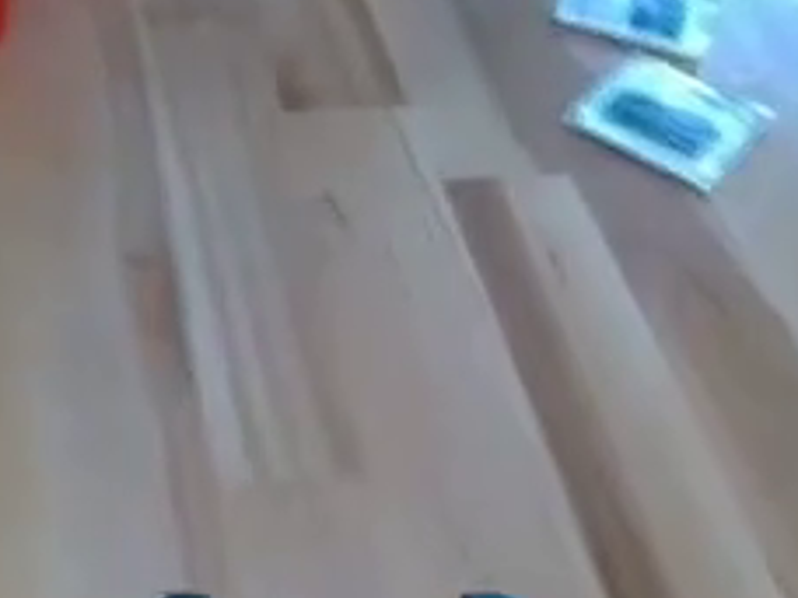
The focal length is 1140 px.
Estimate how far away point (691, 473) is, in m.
0.298
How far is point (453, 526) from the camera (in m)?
0.283
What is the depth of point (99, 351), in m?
0.312
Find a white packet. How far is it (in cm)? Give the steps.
Position in the image: (659, 113)
Endpoints: (600, 84), (742, 153)
Apparent size = √((742 − 600)² + (153 − 84)²) = 158 px
Physical size ≈ 5.4 cm
Depth = focal length × physical size / apparent size = 1140 × 5.4 / 158 = 39.0 cm
